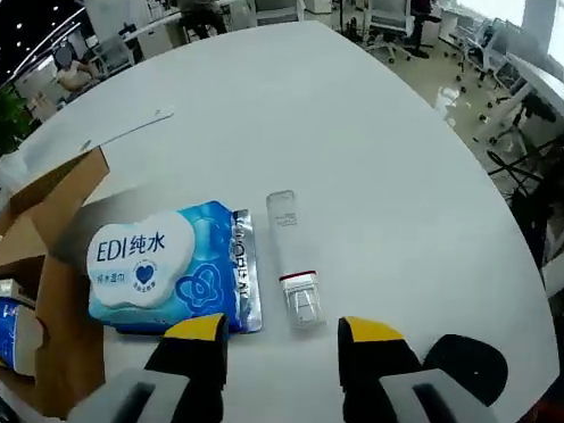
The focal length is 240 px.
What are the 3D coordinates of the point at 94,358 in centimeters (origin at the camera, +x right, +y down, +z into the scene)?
(-18.4, 14.7, 14.9)

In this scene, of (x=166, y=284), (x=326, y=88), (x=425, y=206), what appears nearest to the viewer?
(x=166, y=284)

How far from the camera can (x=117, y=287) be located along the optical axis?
5.58 inches

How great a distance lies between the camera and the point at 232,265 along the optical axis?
178 millimetres

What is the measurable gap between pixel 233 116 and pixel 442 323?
377 millimetres

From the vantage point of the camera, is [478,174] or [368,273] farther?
[478,174]

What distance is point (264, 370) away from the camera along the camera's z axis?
0.523ft

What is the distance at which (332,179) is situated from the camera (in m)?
0.258

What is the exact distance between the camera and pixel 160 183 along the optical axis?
0.285m

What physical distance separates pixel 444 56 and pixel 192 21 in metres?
3.481

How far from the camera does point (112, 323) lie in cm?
15.0

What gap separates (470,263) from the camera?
0.184 meters

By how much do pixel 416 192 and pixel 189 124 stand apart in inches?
13.59

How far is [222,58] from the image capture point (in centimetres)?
53.2

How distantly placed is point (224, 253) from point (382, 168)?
199 millimetres

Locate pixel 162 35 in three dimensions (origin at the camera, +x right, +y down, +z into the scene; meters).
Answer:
(-1.453, -2.177, 2.094)

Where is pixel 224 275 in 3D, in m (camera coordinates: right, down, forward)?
(-0.040, 0.045, 0.161)

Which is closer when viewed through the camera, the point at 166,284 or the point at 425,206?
the point at 166,284

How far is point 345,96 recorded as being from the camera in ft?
1.158

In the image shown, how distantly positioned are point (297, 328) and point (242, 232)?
0.330 ft

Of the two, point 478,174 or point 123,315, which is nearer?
point 123,315

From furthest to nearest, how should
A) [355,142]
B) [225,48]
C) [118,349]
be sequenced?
[225,48] → [355,142] → [118,349]

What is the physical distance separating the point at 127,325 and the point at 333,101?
1.285 ft
